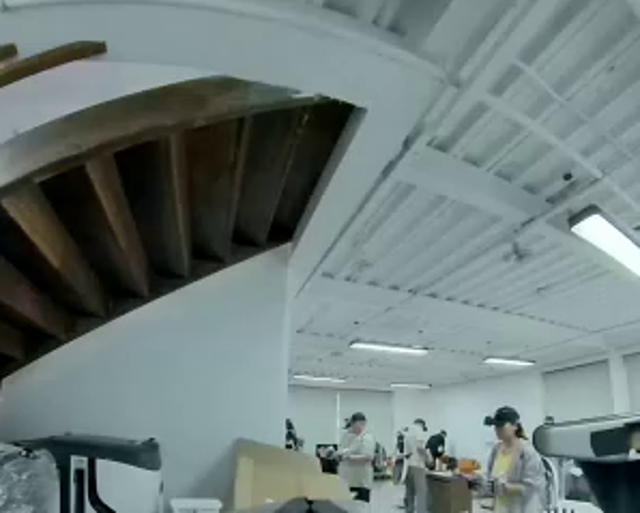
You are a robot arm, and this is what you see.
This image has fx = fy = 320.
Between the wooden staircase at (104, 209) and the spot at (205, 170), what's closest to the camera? the wooden staircase at (104, 209)
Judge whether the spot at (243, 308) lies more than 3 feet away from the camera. yep
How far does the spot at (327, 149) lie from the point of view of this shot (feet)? approx. 5.5 feet
